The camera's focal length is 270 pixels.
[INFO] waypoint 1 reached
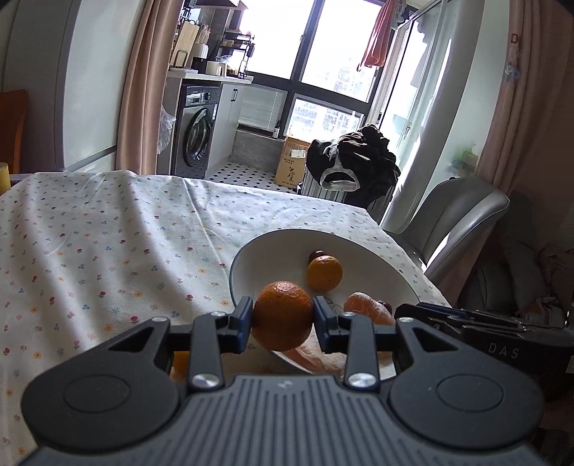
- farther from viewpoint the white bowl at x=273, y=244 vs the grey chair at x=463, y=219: The grey chair
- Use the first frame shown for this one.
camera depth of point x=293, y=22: 2.040 metres
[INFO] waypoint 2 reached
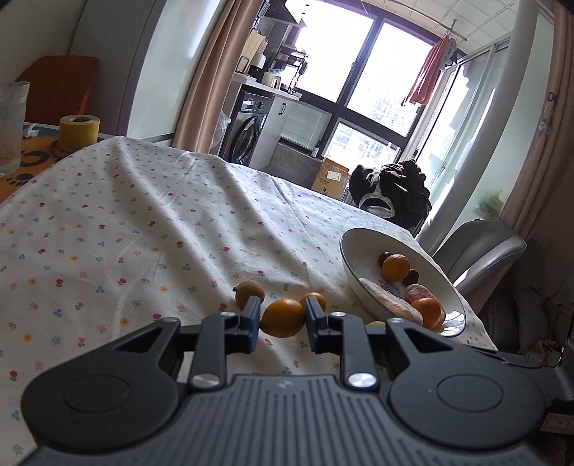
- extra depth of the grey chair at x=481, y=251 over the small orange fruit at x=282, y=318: 0.831 metres
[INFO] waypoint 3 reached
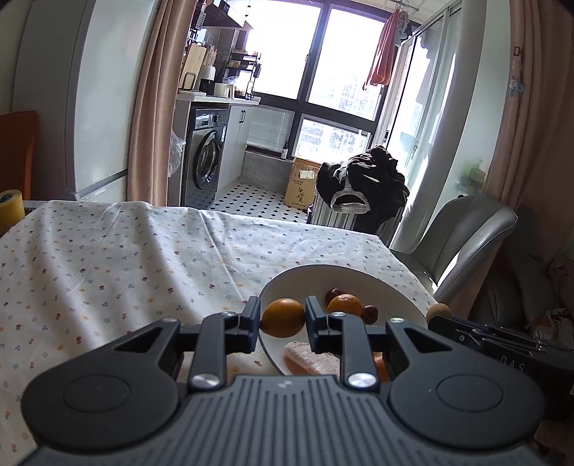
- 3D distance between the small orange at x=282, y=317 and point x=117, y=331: 0.188 metres
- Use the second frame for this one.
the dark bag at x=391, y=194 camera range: 1.204 metres
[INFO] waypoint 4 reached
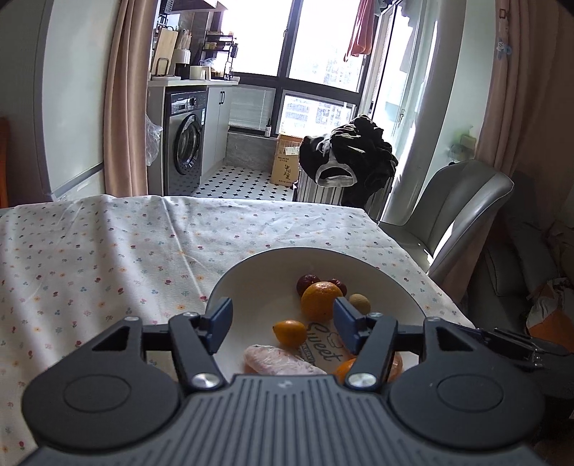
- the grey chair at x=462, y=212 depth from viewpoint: 0.833 metres
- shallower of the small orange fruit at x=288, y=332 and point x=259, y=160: The small orange fruit at x=288, y=332
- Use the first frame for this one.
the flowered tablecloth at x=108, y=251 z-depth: 0.253 metres
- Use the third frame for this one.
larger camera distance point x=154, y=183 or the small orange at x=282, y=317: Point x=154, y=183
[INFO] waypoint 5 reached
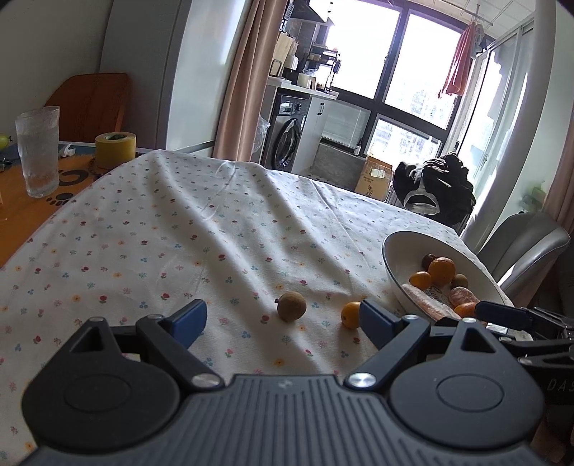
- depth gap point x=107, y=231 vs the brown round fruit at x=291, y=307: 0.033 metres
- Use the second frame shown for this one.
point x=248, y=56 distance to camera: 1.423 metres
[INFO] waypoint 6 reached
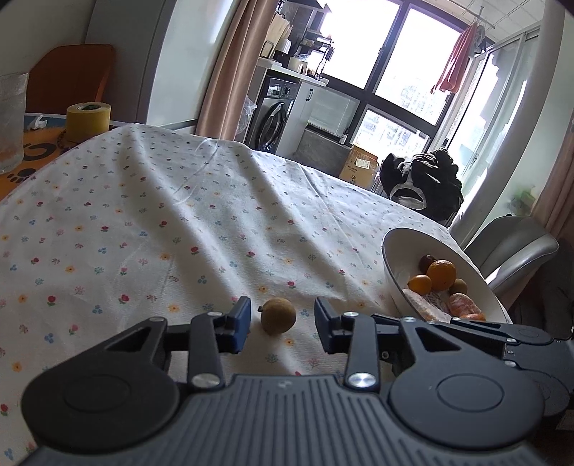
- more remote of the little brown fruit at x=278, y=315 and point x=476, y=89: Point x=476, y=89
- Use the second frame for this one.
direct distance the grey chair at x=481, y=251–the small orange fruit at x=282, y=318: 1.220 metres
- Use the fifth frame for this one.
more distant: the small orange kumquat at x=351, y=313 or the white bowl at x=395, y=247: The white bowl
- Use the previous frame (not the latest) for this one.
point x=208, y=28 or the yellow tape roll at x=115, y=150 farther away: Point x=208, y=28
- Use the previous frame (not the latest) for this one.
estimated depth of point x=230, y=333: 0.201 metres
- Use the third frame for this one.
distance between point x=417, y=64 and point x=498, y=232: 1.679 metres
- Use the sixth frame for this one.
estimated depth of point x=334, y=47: 2.224 metres
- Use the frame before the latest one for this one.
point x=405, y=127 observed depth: 2.380 metres
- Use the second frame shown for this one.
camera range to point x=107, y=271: 0.187 metres
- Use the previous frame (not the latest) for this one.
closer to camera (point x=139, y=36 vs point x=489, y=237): Point x=139, y=36
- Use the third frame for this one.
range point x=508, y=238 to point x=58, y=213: 1.661 metres
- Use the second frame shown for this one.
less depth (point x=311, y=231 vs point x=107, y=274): Point x=107, y=274
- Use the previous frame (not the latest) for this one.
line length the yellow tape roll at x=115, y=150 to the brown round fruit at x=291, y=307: 0.393 metres
